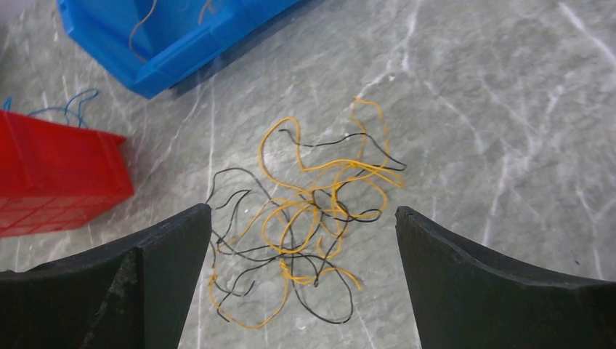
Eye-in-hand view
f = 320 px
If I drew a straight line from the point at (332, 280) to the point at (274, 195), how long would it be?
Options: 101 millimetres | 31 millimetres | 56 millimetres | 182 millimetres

101 millimetres

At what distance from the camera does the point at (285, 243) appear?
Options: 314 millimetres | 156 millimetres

314 millimetres

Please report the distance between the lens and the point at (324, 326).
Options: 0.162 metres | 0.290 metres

0.290 metres

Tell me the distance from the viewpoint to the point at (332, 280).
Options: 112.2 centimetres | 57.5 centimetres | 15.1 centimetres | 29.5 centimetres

29.5 centimetres

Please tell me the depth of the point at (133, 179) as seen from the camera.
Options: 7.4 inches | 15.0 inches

15.0 inches

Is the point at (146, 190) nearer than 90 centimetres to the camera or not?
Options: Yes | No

Yes

